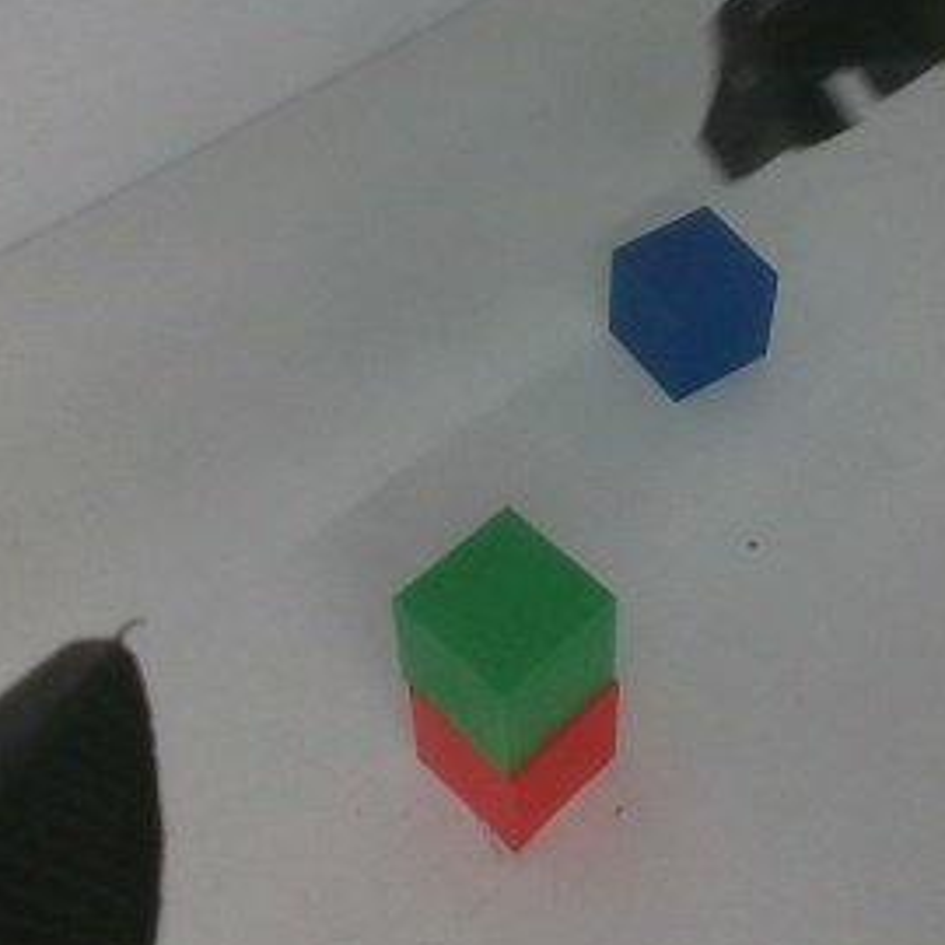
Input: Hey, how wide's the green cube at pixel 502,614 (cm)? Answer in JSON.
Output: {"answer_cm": 6.5}
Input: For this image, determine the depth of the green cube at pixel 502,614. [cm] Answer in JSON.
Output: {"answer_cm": 47.8}
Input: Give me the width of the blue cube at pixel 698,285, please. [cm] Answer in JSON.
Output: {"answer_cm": 7.1}
